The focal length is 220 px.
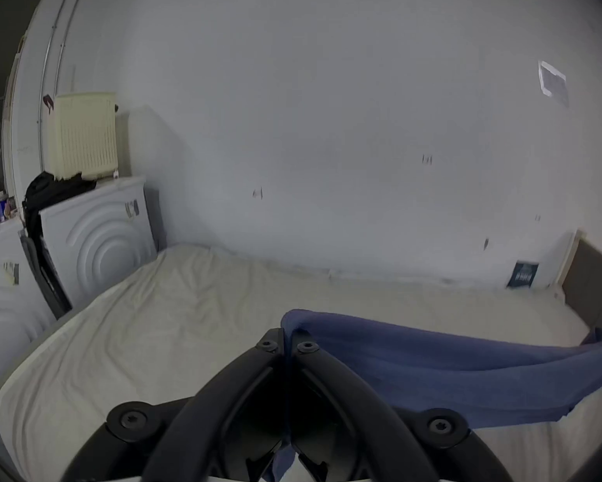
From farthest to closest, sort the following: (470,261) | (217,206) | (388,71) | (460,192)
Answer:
1. (217,206)
2. (470,261)
3. (460,192)
4. (388,71)

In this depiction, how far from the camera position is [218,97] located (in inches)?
30.07

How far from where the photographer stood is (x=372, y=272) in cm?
89.3

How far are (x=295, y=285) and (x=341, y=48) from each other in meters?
0.87

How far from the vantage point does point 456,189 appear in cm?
67.9

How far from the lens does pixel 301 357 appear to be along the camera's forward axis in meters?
0.08

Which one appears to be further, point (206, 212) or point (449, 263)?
point (206, 212)

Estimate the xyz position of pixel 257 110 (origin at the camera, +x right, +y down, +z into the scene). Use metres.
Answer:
(-0.168, -0.507, 0.754)

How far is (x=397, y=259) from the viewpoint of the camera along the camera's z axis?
2.767 feet

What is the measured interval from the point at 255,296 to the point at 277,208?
15.08 inches

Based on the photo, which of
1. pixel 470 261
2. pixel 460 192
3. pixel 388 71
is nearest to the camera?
pixel 388 71

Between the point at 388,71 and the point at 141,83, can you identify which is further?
the point at 141,83

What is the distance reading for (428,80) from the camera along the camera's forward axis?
1.819ft

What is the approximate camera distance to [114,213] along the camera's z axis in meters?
0.75

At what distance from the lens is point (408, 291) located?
0.73 m

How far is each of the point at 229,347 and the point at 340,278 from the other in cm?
47.0

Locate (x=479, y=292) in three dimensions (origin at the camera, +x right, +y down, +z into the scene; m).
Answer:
(0.722, 0.215, 0.694)

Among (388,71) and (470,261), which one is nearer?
(388,71)

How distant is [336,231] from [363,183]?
21.8 centimetres

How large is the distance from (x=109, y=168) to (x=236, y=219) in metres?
0.79

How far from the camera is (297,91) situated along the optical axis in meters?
0.69

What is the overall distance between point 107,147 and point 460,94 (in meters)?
1.62

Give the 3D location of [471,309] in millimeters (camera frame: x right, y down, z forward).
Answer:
(603, 246, 610)
